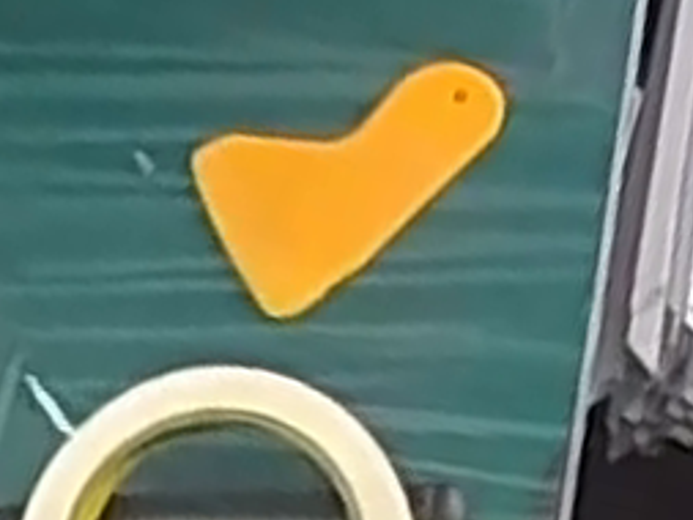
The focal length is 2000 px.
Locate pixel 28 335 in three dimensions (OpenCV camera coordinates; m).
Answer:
(-0.160, 0.038, 1.047)

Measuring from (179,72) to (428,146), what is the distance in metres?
0.227

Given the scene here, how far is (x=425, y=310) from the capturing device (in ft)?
3.355

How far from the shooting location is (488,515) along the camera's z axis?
1.128 m

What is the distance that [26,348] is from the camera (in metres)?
1.051

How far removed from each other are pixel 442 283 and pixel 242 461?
1.405 ft

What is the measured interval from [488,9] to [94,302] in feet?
1.020

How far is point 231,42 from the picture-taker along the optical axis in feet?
2.763

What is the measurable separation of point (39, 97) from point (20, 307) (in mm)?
174

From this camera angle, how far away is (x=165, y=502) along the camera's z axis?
0.595 meters

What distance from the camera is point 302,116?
876 millimetres

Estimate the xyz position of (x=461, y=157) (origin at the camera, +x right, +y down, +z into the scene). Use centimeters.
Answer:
(3.8, -3.4, 66.1)

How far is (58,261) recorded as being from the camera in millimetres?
998

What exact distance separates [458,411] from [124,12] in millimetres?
343

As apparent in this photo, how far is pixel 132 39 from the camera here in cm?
84.6

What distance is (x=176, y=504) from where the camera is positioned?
596mm

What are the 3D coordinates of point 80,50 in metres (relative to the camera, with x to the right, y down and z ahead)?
(-0.111, -0.088, 0.857)
